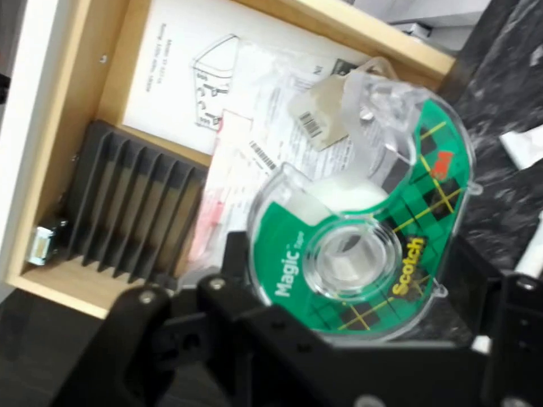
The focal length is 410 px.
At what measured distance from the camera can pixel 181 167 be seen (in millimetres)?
414

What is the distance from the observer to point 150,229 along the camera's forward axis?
0.439 m

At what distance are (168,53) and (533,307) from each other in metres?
0.364

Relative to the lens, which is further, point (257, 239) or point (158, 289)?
point (257, 239)

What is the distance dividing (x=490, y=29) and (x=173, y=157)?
11.19 inches

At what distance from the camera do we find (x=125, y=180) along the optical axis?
42.1 centimetres

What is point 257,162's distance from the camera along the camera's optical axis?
15.83 inches

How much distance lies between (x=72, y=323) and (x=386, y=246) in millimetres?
1425

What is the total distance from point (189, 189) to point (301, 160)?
11.8cm

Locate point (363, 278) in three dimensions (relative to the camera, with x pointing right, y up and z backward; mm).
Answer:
(35, -29, -159)

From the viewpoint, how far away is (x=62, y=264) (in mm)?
420

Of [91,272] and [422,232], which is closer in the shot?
[422,232]

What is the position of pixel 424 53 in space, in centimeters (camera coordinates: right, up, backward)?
(11.3, 11.1, -31.1)

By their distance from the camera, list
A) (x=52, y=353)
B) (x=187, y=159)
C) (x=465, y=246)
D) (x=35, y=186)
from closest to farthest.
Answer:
(x=465, y=246)
(x=35, y=186)
(x=187, y=159)
(x=52, y=353)

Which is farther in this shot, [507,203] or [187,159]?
[187,159]

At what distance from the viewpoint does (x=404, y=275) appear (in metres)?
0.160

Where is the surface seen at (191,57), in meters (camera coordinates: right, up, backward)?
(-0.075, 0.136, -0.387)

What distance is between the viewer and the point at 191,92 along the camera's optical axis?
400 mm

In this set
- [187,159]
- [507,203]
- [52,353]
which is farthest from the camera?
[52,353]

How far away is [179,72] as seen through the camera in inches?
15.46

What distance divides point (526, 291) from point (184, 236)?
14.24 inches

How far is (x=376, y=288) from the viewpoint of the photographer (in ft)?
0.526

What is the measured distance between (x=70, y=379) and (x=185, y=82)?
0.351 m
